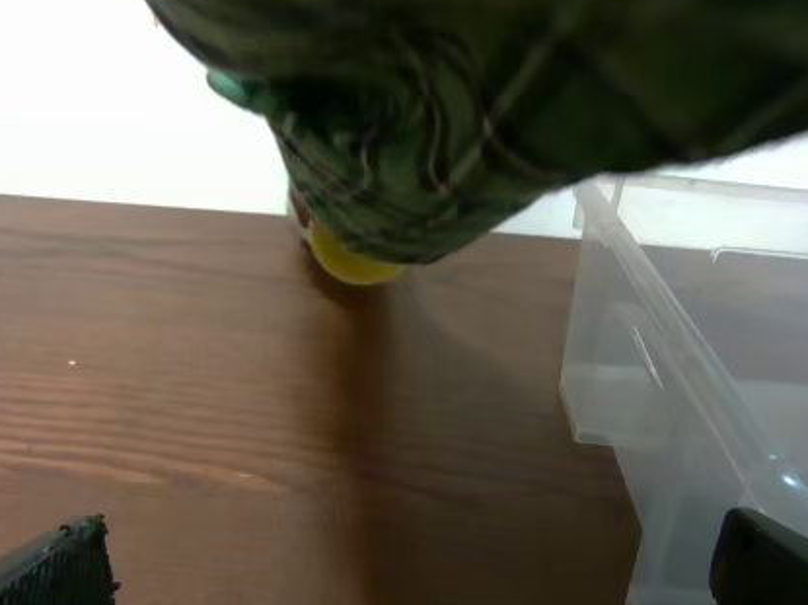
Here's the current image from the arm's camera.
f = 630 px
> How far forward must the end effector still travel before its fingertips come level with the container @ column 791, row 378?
Approximately 290 mm.
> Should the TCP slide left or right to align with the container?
Right.
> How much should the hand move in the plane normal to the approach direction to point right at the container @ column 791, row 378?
261 mm right, 145 mm down.
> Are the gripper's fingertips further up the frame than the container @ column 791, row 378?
No.
